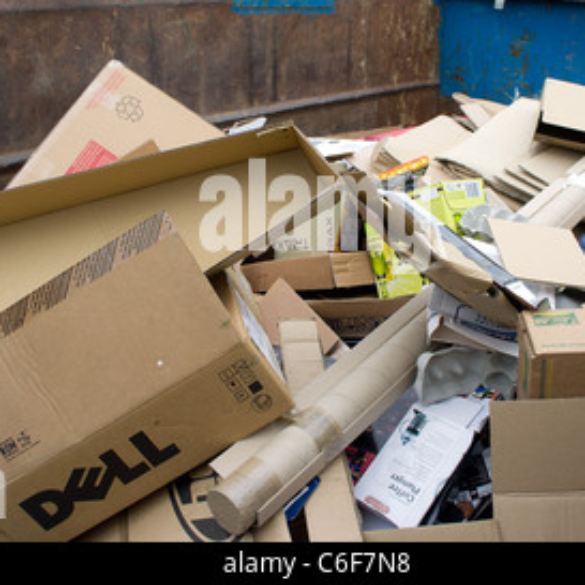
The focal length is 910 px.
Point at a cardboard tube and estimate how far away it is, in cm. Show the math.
Pixel: (318, 427)
Opposite edges: (219, 523), (427, 298)
Size in pixels = √((427 - 219)² + (523 - 298)²) = 306 px
Actual size ≈ 55.0 cm
Distance from the camera = focal length × actual size / size in pixels = 910 × 55.0 / 306 = 163.6 cm
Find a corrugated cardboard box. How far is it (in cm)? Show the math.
Pixel: (112, 127)
Opposite edges: (9, 183), (187, 108)
Size in pixels = √((187 - 9)² + (183 - 108)²) = 193 px
Actual size ≈ 45.7 cm
Distance from the camera = focal length × actual size / size in pixels = 910 × 45.7 / 193 = 215.5 cm
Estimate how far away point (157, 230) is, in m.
1.481
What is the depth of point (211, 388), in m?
1.528
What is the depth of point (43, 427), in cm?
148.7
